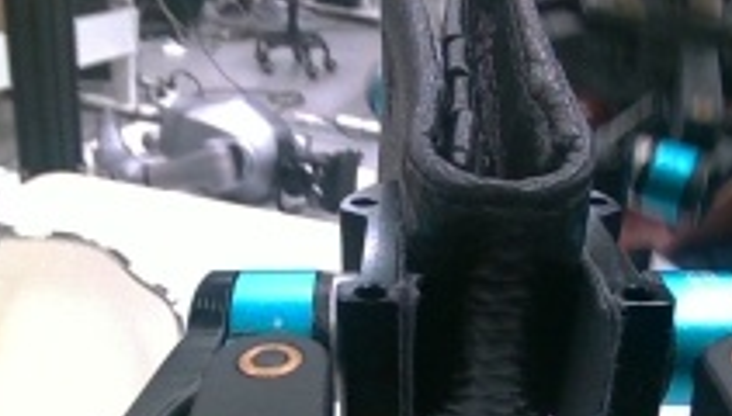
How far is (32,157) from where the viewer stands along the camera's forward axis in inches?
55.91

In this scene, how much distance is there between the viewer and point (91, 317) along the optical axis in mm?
318

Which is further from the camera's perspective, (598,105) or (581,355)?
(598,105)

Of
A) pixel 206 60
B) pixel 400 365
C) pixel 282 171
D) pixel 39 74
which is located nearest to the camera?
pixel 400 365

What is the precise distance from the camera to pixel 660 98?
211 millimetres

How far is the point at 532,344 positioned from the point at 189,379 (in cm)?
4.0

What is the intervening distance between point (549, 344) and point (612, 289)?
0.01 metres

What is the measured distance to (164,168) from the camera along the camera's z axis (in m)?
2.07

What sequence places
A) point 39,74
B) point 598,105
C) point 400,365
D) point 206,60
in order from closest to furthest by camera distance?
point 400,365
point 598,105
point 39,74
point 206,60

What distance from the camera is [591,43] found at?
23.3cm

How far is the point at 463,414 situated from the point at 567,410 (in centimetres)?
1.3

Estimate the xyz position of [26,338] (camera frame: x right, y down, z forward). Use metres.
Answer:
(-0.138, 0.053, 0.311)

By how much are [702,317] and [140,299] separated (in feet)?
0.87

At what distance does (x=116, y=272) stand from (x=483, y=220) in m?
0.27

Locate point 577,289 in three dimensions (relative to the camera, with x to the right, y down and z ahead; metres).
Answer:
(0.025, 0.010, 0.087)

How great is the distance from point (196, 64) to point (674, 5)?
3213 mm

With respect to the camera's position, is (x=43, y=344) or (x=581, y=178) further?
(x=43, y=344)

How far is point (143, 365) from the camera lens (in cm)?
30.8

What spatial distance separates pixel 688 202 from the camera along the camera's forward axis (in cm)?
19.1

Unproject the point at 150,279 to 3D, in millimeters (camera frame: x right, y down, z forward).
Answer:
(-89, 30, 318)

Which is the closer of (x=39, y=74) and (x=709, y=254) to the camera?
(x=709, y=254)

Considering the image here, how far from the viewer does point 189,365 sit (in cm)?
8.4

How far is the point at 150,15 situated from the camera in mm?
3444
